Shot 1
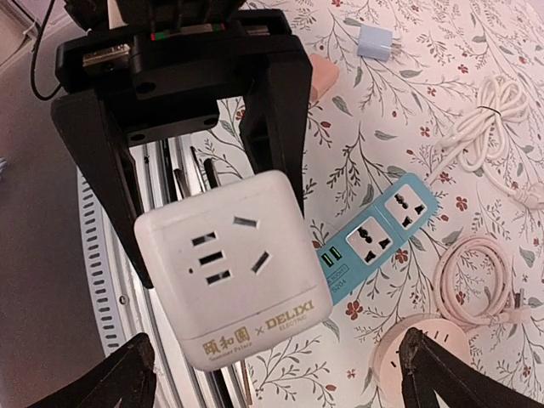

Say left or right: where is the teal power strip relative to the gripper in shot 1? right
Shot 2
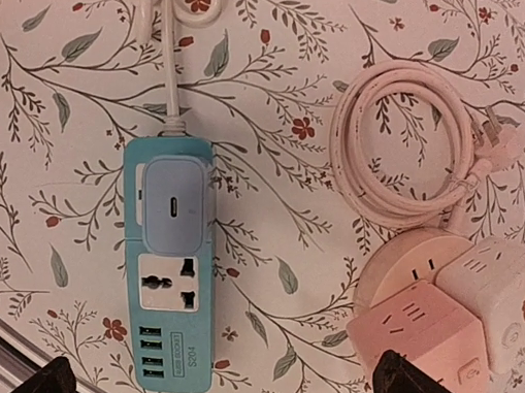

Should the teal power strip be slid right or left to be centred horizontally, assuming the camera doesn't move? right
